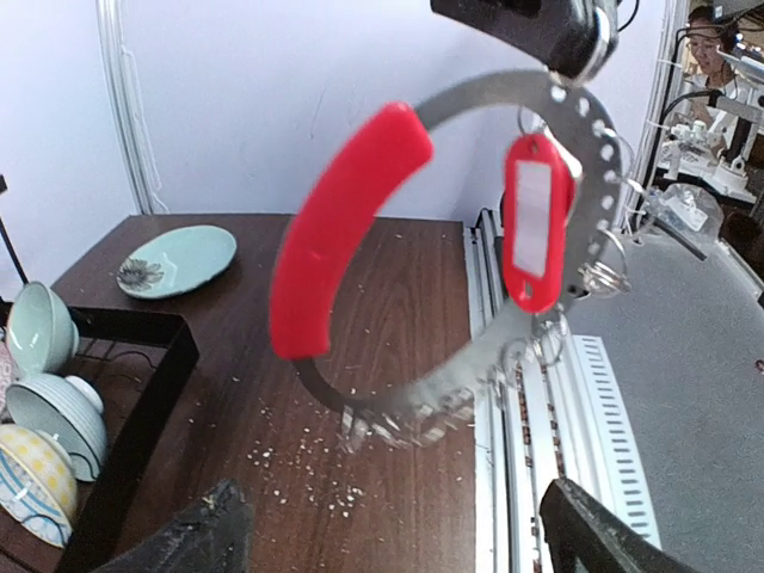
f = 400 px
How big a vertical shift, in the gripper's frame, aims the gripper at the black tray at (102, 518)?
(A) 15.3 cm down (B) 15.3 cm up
(A)
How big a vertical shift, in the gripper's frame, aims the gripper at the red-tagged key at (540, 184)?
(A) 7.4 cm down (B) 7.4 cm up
(B)
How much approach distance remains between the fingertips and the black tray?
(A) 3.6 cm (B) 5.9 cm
(B)
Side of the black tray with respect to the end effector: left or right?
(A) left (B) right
(A)
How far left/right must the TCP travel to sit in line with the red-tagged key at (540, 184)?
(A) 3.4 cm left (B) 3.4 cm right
(B)
